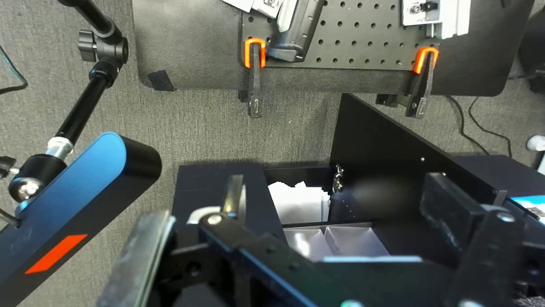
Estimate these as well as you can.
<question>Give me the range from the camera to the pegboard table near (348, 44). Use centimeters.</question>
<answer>Depth: 49.3 centimeters.</answer>
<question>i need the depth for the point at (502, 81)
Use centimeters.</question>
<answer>57.7 centimeters or so.</answer>
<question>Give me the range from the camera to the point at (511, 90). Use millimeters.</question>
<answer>Roughly 1527 millimeters.</answer>
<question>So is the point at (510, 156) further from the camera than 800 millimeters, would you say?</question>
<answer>Yes.</answer>
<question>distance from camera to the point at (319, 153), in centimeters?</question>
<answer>I'd estimate 148.7 centimeters.</answer>
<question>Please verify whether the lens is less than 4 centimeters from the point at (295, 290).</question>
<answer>No.</answer>
